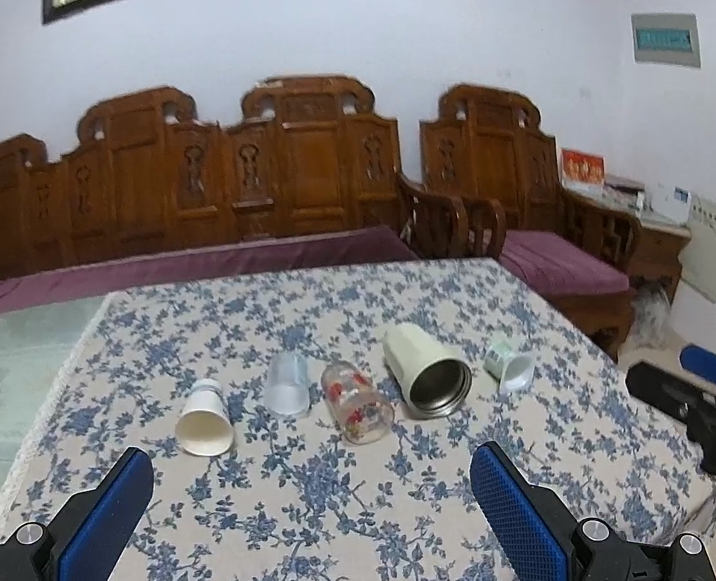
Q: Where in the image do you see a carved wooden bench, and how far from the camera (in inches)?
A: (185,190), 55.8 inches
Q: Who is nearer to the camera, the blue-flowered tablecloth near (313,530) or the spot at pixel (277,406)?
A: Of the blue-flowered tablecloth near (313,530) and the spot at pixel (277,406), the one in front from the camera's view is the blue-flowered tablecloth near (313,530).
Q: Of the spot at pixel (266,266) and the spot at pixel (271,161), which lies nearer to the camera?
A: Between the spot at pixel (271,161) and the spot at pixel (266,266), the nearer to the camera turns out to be the spot at pixel (266,266).
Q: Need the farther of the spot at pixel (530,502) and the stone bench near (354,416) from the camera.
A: The camera can't see the stone bench from here.
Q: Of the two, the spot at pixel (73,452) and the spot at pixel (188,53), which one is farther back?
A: In terms of distance to the camera, between the spot at pixel (73,452) and the spot at pixel (188,53) the larger belongs to the spot at pixel (188,53).
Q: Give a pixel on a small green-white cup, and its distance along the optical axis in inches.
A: (508,364), 20.9 inches
